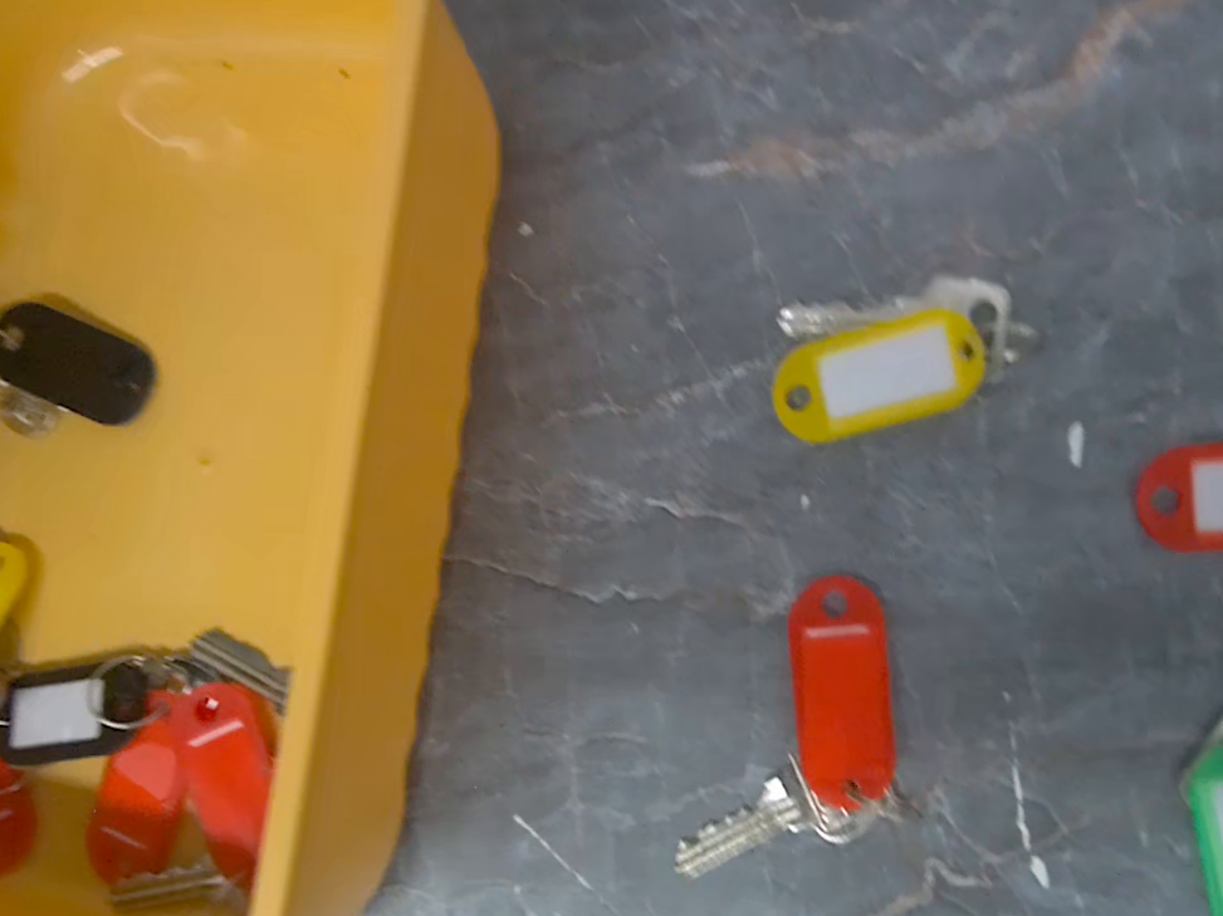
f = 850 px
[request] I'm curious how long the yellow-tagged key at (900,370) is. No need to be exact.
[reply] 5 cm
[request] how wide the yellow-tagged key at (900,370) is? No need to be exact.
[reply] 2 cm
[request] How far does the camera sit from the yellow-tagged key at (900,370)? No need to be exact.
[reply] 20 cm
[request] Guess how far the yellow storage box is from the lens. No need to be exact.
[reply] 24 cm
